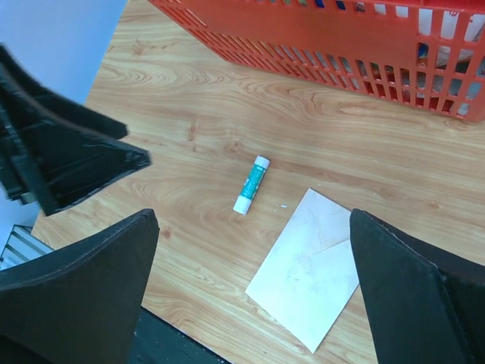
In this image, how far are the gripper's fingertips from the glue stick? Measure in inches.
11.8
In this image, how far are the gripper's fingertips from the white cap located at <243, 202>? Measure in inches.
11.6
